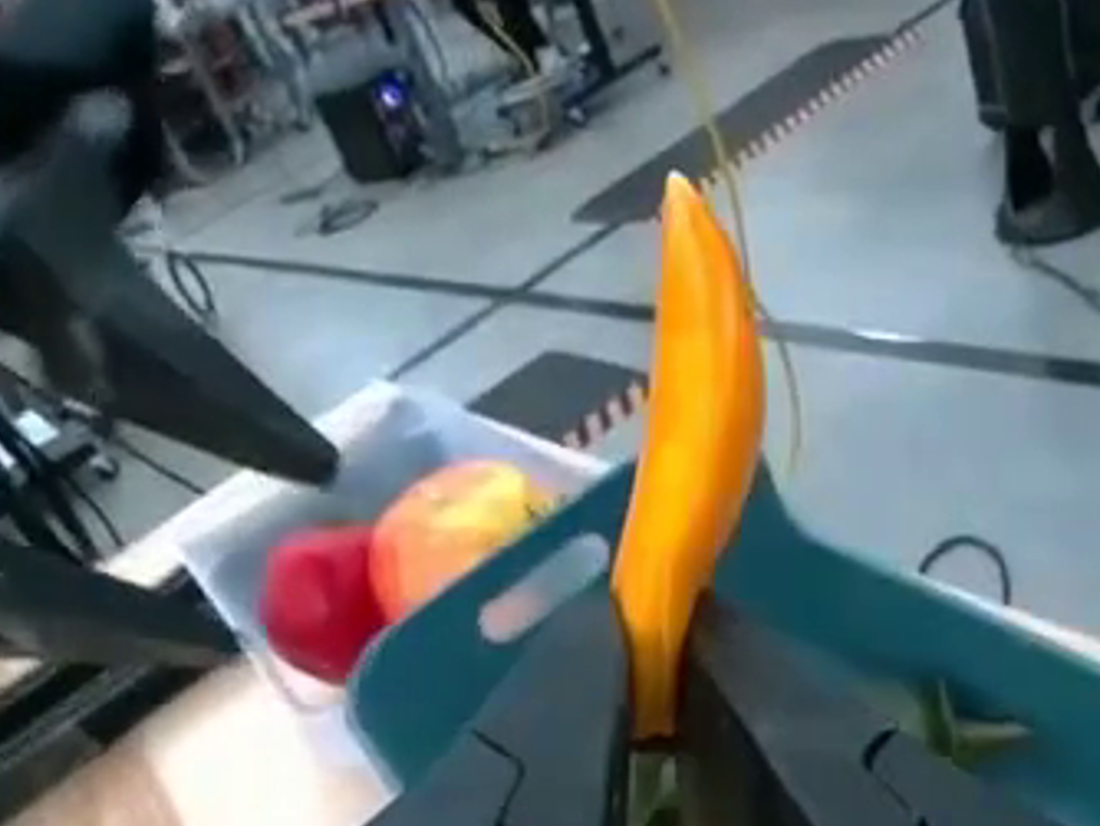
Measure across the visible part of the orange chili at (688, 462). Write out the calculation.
True size ~ 1.1 cm
Edges: (641, 456), (752, 471)
Apparent size = sqrt((752 - 641)**2 + (471 - 456)**2) = 112 px
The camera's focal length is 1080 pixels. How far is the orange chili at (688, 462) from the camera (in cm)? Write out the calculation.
Distance from the camera = focal length * true size / apparent size = 1080 * 1.1 / 112 = 10.6 cm
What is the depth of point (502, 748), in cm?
7.2
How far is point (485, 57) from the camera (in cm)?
436.8
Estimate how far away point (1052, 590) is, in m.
1.443
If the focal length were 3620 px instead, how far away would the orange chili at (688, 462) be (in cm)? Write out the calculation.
Distance from the camera = focal length * true size / apparent size = 3620 * 1.1 / 112 = 35.6 cm
